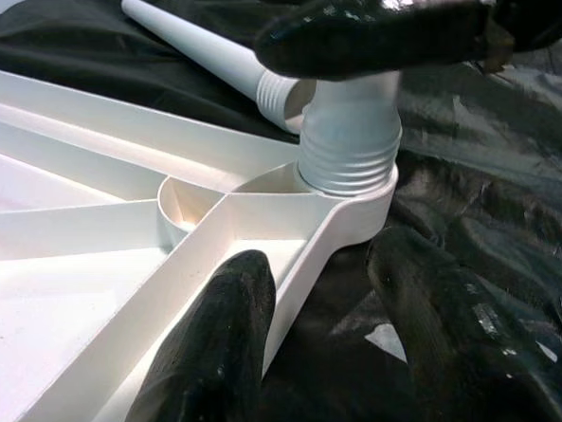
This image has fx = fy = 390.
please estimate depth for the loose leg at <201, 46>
The picture puts the loose leg at <201, 46> at a depth of 32.1 centimetres.
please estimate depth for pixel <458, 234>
The picture puts pixel <458, 234> at a depth of 19.7 centimetres.
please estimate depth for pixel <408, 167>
The picture puts pixel <408, 167> at a depth of 23.5 centimetres.
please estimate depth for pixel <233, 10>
The picture puts pixel <233, 10> at a depth of 41.1 centimetres.
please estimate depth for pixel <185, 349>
The picture puts pixel <185, 349> at a depth of 6.1 centimetres.
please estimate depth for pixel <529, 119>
The picture puts pixel <529, 119> at a depth of 26.9 centimetres.
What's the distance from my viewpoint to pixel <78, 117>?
As far as I can tell, pixel <78, 117> is 27.5 centimetres from the camera.
